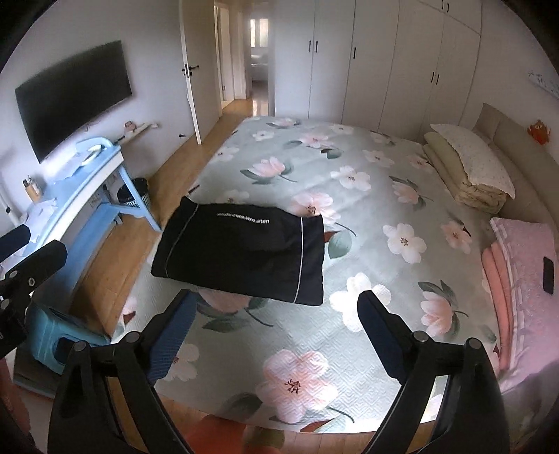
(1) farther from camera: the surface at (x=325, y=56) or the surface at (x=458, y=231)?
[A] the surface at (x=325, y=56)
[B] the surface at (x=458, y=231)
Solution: A
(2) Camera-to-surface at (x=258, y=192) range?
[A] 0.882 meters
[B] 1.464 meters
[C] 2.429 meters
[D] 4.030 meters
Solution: A
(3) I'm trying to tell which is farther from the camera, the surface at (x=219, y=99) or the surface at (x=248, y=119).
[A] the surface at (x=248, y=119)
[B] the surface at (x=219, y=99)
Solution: B
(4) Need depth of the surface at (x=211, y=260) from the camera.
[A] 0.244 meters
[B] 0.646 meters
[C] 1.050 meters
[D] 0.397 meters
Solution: B
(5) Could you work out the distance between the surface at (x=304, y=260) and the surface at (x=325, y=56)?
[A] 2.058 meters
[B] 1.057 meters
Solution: A
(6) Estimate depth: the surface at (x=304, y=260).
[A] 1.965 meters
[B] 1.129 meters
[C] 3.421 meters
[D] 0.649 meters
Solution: D
